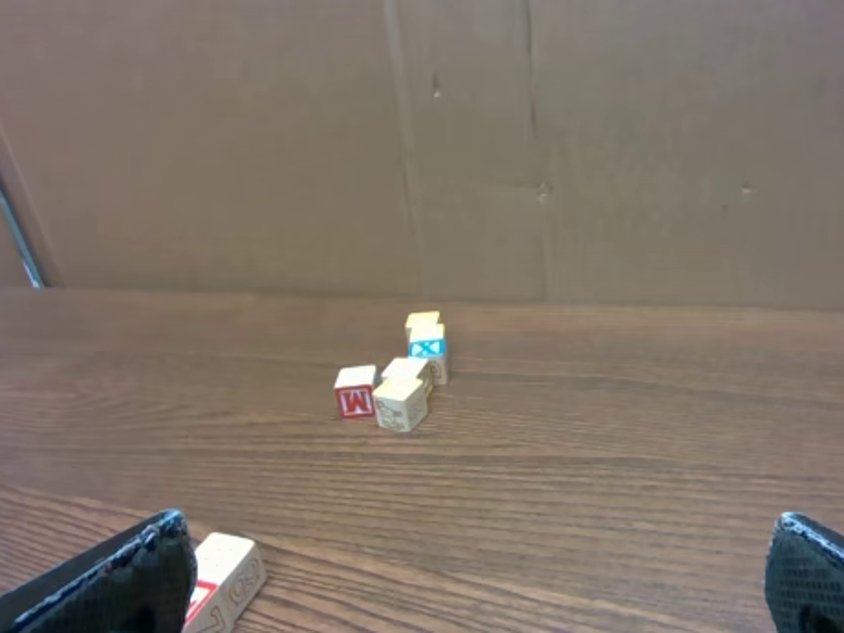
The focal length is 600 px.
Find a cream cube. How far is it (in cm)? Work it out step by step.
Pixel: (401, 401)
Edge pixels: (398, 377), (404, 431)
Span in the image = sqrt((404 - 398)^2 + (431 - 377)^2) = 54 px
True span ≈ 4.2 cm
Depth = focal length * true span / span in the image = 600 * 4.2 / 54 = 46.7 cm
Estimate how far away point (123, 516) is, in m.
0.40
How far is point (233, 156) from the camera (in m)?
0.71
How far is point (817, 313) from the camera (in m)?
0.56
